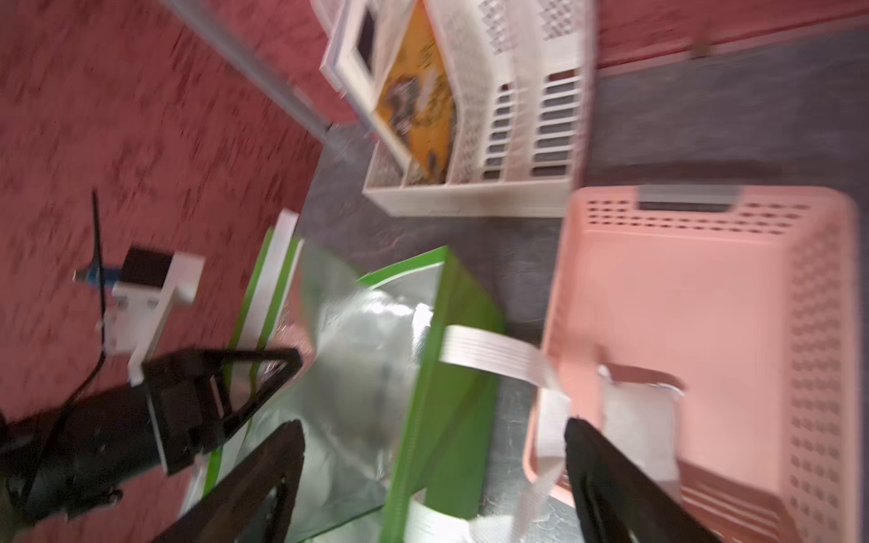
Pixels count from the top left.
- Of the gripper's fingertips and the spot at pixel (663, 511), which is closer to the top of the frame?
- The gripper's fingertips.
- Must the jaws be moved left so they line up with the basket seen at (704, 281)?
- No.
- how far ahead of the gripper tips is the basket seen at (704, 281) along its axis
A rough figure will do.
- 23 centimetres.
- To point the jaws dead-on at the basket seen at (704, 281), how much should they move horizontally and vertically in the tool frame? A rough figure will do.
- Right: 30 centimetres, down: 8 centimetres.
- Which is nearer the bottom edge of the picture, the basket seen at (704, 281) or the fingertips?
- The fingertips.
